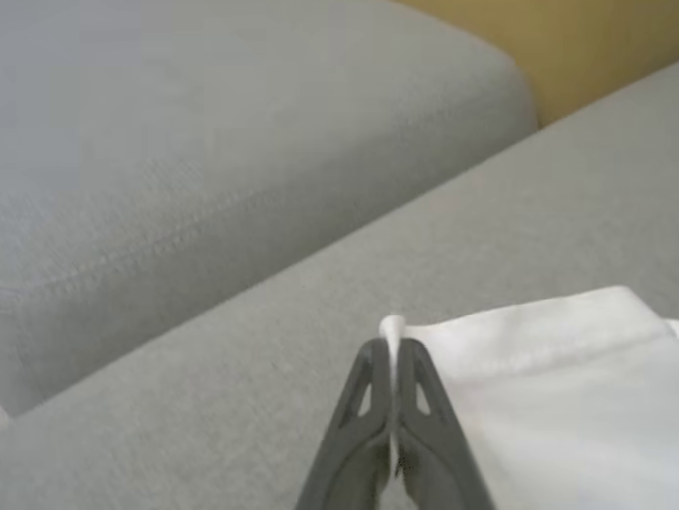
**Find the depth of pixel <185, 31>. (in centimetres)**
49.6 centimetres

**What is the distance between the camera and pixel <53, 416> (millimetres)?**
195 millimetres

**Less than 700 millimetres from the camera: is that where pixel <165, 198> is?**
yes

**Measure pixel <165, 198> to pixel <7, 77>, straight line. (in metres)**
0.246 metres

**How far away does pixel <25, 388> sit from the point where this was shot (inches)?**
12.1 inches

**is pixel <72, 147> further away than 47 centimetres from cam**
no

